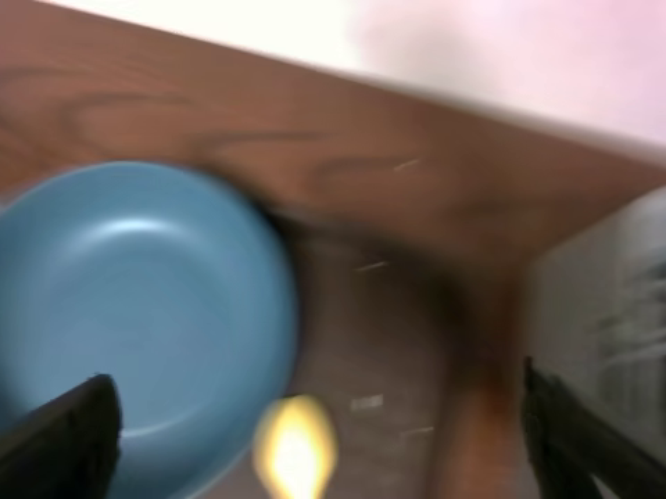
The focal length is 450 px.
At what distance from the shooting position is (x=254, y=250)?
26.0cm

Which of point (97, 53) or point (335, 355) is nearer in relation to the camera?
point (335, 355)

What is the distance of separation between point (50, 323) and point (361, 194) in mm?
228

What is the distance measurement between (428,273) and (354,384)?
0.093 m

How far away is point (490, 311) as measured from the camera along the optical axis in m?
0.314

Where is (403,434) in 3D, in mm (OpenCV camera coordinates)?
(42, 113, 277)

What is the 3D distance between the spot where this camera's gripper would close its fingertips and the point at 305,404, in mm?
193

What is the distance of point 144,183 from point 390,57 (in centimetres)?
20.0

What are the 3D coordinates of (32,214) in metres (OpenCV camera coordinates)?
(-0.184, -0.022, 0.266)

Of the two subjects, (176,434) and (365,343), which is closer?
(176,434)

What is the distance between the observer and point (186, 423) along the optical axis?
0.266 meters

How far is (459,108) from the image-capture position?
0.376m

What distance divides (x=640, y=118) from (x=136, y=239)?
14.44 inches

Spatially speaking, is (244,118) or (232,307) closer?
(232,307)

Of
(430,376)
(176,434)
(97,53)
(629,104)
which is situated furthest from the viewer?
(97,53)

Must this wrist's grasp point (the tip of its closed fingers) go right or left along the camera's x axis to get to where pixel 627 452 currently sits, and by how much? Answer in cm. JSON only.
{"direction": "right", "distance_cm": 4.7}

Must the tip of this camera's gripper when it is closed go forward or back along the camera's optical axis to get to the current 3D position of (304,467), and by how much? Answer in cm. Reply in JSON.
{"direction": "forward", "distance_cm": 16.7}

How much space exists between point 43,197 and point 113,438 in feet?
0.750

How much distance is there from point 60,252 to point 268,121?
17.8cm

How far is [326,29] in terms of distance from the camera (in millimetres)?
332

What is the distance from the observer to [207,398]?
10.73 inches

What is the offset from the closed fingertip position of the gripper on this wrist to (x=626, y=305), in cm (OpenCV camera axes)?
(14.2, -0.8, 12.1)

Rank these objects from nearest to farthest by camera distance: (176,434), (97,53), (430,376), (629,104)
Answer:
(176,434) < (430,376) < (629,104) < (97,53)

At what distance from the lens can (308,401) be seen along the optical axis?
0.913 feet

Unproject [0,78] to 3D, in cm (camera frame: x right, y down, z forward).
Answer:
(-26.6, -13.7, 34.4)

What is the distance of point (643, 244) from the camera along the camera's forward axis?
0.764ft

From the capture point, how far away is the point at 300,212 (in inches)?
12.81
